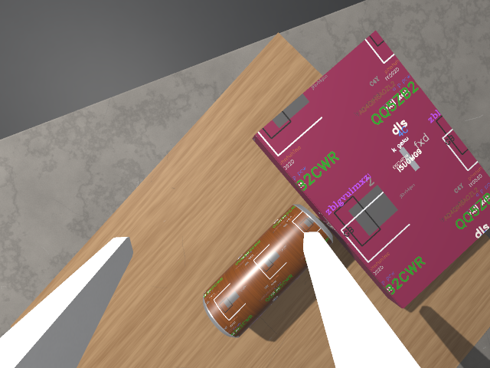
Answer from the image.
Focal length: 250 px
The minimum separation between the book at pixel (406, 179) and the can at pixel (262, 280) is 9 millimetres.
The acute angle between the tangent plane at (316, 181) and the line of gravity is 90 degrees.
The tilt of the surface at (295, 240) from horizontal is 20 degrees.
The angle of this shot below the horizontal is 85 degrees.
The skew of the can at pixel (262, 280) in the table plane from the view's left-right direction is 44 degrees.
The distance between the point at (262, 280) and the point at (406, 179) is 181 millimetres.
